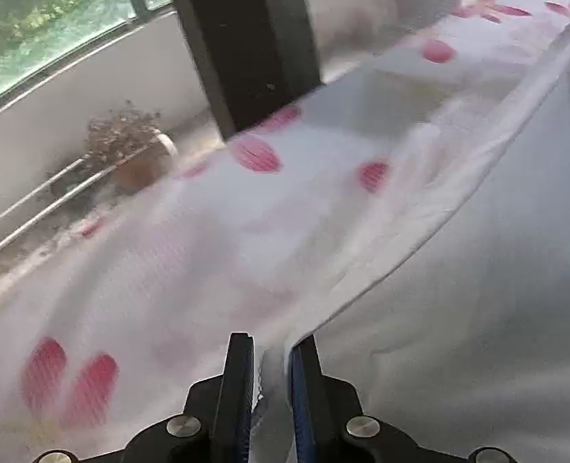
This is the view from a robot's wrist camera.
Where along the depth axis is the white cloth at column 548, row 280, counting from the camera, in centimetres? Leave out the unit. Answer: 17.2
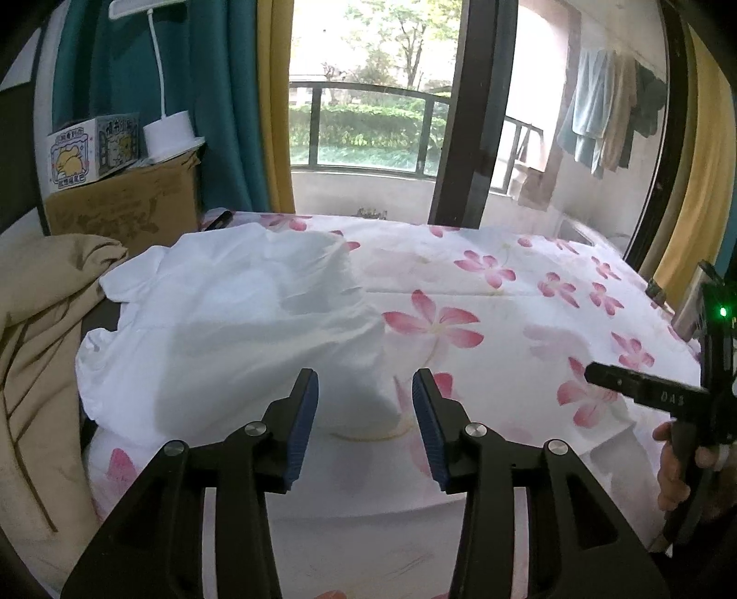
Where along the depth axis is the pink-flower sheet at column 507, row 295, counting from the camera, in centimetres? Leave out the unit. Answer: 35.3
